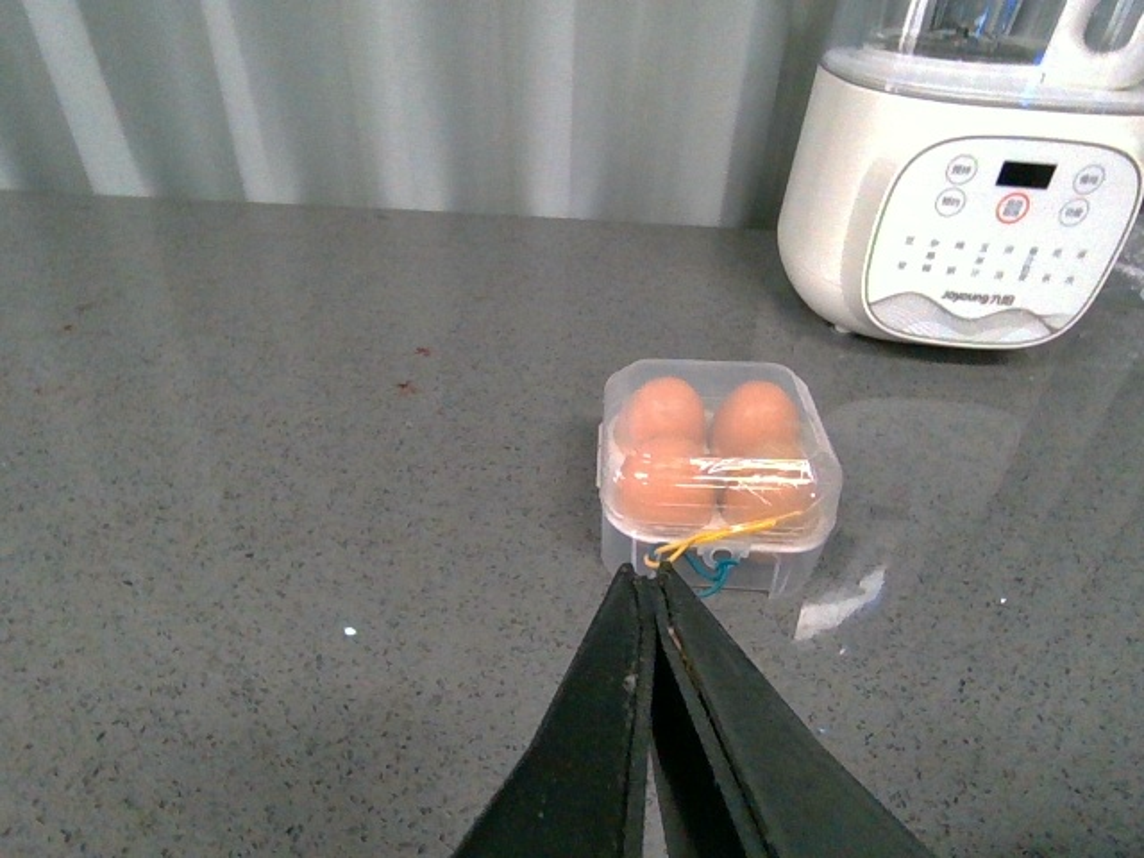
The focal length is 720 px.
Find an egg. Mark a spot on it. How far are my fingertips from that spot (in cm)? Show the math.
Where the fingertips would meet: pixel (633, 590), depth ≈ 10.2 cm
Egg: pixel (757, 419), depth ≈ 32.7 cm
Forward = object depth - fingertip depth = 32.7 - 10.2 = 22.5 cm
Right of the fingertips ≈ 7.6 cm
Down from the fingertips ≈ -3.1 cm
Total distance = sqrt(forward^2 + right^2 + down^2) = sqrt(22.5^2 + 7.6^2 + (-3.1)^2) = 24.0 cm
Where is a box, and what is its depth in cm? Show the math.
Location: (717, 469)
Opposite edges: (597, 473), (840, 483)
Span in pixels = sqrt((840 - 597)^2 + (483 - 473)^2) = 243 px
True span ≈ 9.9 cm
Depth = focal length * true span / span in pixels = 720 * 9.9 / 243 = 29.3 cm
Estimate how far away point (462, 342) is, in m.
0.495
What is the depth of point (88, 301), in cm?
52.1
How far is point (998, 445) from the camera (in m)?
0.420
